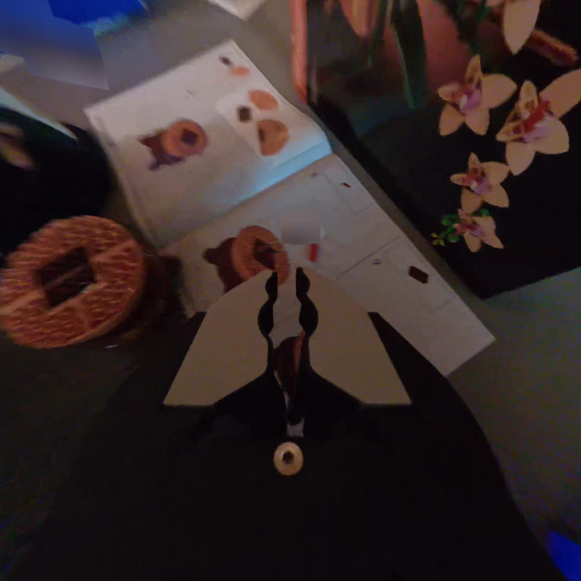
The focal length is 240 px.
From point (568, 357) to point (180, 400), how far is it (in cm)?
23.3

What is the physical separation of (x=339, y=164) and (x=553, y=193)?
148mm

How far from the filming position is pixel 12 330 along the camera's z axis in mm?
131

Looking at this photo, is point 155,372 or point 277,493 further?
point 155,372

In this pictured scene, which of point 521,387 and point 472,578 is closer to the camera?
point 472,578

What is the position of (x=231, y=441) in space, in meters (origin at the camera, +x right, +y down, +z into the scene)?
(-0.013, 0.033, 0.053)

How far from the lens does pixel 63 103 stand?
26.3 cm

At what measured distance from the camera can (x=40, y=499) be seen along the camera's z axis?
156 mm

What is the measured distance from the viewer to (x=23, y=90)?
27.4 cm

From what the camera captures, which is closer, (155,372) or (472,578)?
(472,578)

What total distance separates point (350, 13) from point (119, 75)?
26.8cm

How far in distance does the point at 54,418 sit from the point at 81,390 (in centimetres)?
2.4

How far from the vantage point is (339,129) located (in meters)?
0.21

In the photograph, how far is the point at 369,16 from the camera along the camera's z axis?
13.6 centimetres

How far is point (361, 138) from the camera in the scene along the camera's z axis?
196 mm

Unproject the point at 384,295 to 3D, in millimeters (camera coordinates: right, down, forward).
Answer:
(70, 3, 180)

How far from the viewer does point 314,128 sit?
216 millimetres

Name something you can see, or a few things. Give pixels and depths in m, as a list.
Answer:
- model (69, 280): 0.139 m
